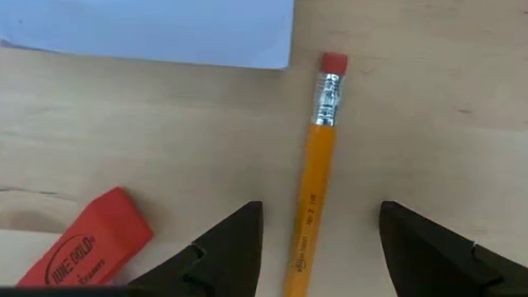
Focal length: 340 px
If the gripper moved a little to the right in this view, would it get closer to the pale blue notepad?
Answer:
No
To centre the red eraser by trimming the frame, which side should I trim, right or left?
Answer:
Right
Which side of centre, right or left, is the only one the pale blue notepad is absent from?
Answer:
Right
